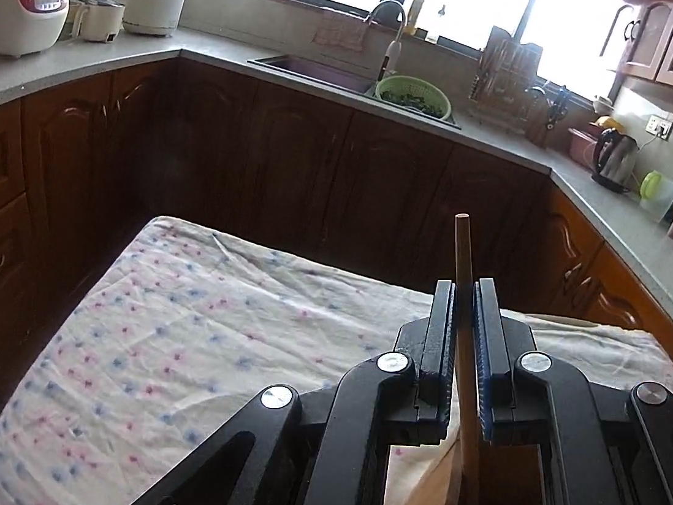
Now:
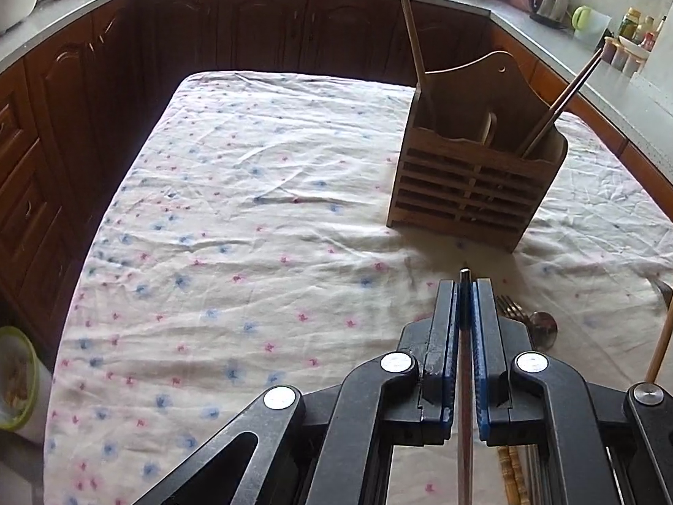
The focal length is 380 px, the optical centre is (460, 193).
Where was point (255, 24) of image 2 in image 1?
[288, 138]
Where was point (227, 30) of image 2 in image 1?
[257, 137]
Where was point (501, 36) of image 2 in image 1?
[560, 202]
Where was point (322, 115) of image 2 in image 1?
[312, 344]
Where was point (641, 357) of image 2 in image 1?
out of view
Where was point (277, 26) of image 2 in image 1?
[312, 146]
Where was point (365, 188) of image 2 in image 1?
out of view
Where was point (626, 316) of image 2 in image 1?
out of view
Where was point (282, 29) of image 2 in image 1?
[317, 151]
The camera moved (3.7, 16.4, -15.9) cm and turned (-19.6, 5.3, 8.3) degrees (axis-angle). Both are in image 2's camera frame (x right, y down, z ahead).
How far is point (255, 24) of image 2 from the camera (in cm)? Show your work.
In image 1: (288, 138)
Lens distortion: too large to triangulate
Depth by eye ≈ 116.4 cm
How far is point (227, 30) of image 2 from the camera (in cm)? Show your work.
In image 1: (257, 137)
Lens distortion: too large to triangulate
Depth by eye ≈ 113.9 cm
